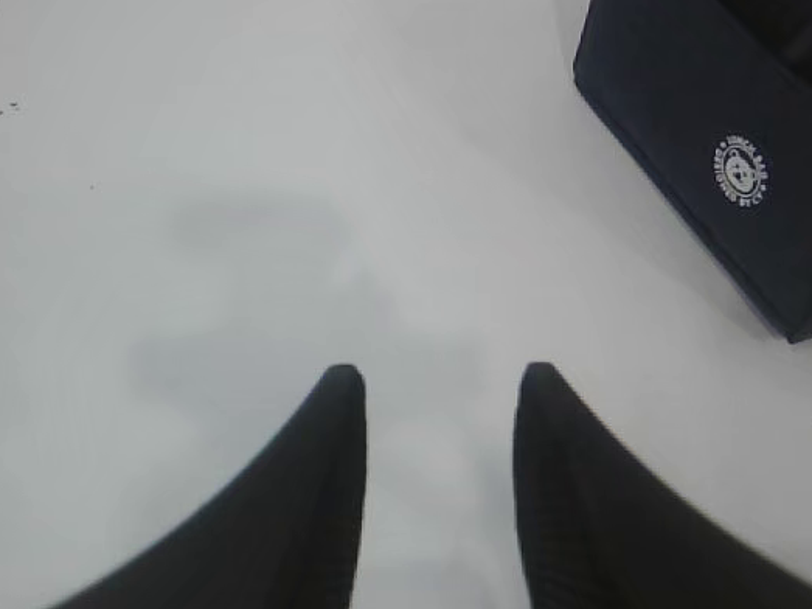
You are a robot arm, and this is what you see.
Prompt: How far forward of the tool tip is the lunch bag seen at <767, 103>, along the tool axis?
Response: 20.1 cm

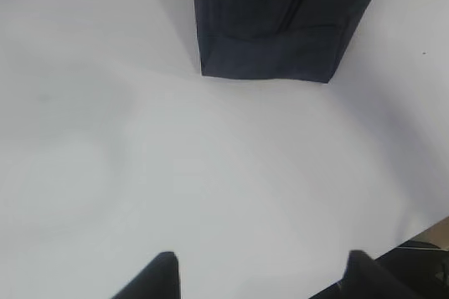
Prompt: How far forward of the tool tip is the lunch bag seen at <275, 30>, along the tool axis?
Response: 21.5 cm

